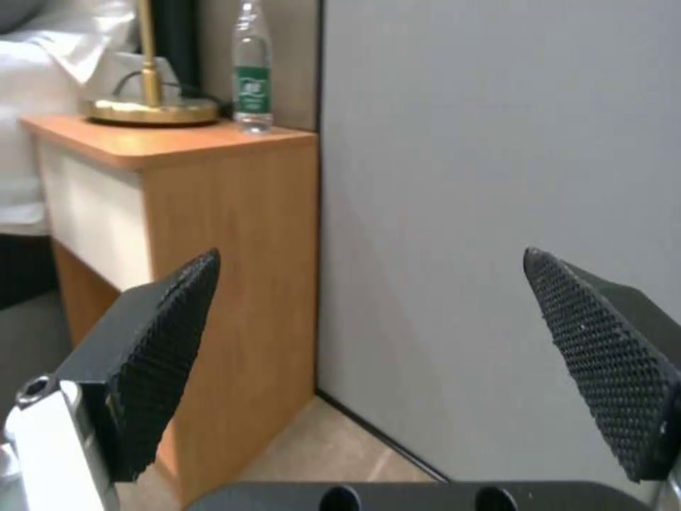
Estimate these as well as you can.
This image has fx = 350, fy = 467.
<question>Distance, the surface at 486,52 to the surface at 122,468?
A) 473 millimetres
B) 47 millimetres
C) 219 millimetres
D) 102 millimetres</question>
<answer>A)</answer>
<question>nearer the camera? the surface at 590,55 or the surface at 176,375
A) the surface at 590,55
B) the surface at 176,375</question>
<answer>B)</answer>
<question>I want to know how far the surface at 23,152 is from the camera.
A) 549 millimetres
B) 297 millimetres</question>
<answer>A)</answer>
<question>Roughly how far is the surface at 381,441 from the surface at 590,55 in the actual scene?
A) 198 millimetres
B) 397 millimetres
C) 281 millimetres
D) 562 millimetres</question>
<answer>D)</answer>
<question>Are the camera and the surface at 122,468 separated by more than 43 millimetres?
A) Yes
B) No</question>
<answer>A)</answer>
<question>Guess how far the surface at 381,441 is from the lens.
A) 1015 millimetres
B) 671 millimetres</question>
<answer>B)</answer>
